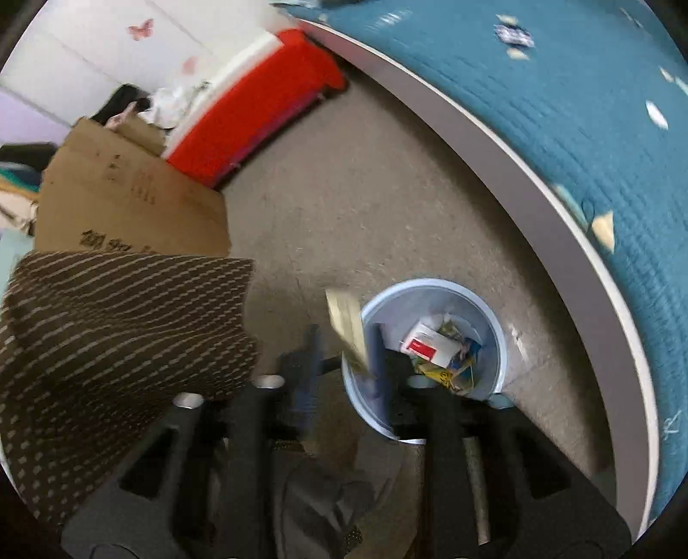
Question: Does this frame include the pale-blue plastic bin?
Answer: Yes

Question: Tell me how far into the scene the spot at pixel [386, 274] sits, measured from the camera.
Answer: 680 mm

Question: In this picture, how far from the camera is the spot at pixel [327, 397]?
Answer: 666 mm

